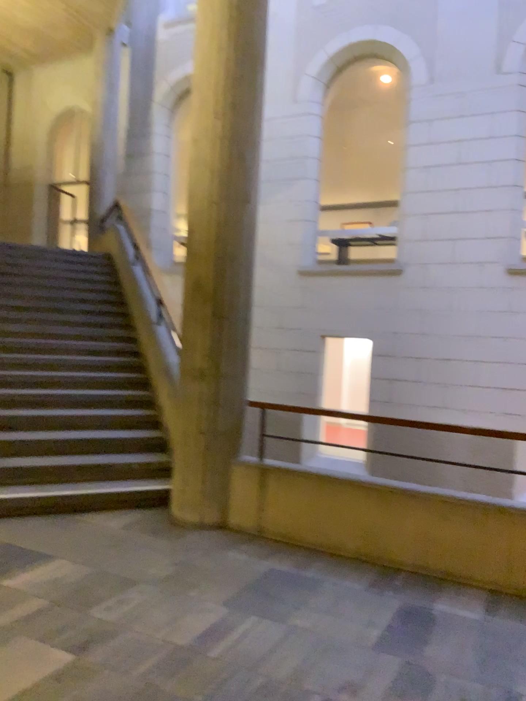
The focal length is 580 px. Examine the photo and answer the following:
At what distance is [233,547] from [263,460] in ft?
2.16

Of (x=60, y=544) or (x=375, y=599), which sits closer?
(x=375, y=599)

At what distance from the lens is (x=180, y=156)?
4328 millimetres

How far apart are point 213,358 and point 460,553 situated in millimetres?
2053

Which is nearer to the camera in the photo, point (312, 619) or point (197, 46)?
point (312, 619)

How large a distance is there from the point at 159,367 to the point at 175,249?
3.04 feet

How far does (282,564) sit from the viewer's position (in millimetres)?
3602

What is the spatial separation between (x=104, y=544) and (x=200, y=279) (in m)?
1.89

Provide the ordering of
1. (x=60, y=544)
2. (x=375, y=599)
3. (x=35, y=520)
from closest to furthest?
1. (x=375, y=599)
2. (x=60, y=544)
3. (x=35, y=520)

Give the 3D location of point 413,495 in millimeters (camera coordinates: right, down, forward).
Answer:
(954, 961, 3676)

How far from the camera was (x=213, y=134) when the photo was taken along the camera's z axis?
420 centimetres

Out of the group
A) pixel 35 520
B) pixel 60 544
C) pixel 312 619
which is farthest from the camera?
pixel 35 520

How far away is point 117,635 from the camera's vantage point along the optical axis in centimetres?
266

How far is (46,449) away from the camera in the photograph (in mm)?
4828

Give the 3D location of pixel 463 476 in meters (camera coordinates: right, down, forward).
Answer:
(1.27, 0.84, 3.69)

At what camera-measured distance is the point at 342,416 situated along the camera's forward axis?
4016 mm

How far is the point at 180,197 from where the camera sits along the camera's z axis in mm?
4316

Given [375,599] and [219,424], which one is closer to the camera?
[375,599]

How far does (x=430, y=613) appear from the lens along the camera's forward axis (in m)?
3.03

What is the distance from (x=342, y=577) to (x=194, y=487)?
4.27 ft

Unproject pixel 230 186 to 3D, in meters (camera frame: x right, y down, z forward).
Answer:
(-0.23, -1.14, 4.27)

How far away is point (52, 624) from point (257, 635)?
0.96m

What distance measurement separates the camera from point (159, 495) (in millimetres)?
4703
